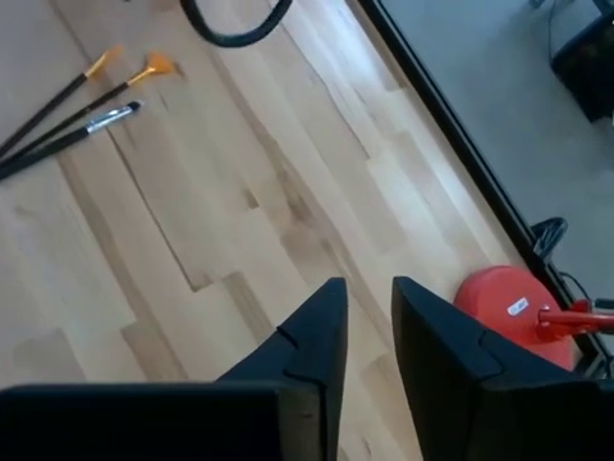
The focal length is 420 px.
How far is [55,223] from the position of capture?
0.317 meters

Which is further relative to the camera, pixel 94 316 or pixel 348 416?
pixel 348 416

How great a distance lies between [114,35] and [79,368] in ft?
0.949

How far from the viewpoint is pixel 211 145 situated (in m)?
0.388

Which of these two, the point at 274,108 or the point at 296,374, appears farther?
the point at 274,108

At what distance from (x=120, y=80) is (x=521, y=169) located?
1.975 meters

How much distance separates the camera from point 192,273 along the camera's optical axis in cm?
34.0

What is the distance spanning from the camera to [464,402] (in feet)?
0.208

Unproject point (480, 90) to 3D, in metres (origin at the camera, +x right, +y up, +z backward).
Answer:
(0.884, 0.714, -2.048)

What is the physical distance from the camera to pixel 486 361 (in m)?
0.063

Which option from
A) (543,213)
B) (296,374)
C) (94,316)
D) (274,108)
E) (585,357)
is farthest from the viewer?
(543,213)

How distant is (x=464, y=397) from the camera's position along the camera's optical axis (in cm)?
6.4

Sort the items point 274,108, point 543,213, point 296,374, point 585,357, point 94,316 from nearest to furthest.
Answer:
1. point 296,374
2. point 94,316
3. point 274,108
4. point 585,357
5. point 543,213

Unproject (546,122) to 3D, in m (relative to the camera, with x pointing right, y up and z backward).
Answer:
(1.316, 0.594, -2.176)

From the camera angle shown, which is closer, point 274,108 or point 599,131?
point 274,108

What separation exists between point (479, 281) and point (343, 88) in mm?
262

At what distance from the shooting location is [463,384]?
0.063 m

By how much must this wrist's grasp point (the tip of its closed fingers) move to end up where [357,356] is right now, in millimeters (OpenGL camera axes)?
(26, -94, -259)

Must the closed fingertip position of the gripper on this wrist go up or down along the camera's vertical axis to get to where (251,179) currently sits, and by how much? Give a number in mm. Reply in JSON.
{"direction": "up", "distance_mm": 64}

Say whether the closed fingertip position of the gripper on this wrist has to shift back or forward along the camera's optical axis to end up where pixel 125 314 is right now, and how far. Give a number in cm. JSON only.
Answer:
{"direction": "forward", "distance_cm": 20.5}

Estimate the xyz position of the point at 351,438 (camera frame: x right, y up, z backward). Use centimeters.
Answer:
(3.7, -17.0, -33.9)

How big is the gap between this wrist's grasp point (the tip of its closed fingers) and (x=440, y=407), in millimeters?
37

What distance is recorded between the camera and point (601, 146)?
7.544 ft

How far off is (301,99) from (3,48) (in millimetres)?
257

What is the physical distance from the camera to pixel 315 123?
1.452 ft

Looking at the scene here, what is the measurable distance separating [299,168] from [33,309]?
244 mm

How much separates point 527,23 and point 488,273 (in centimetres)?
272.2
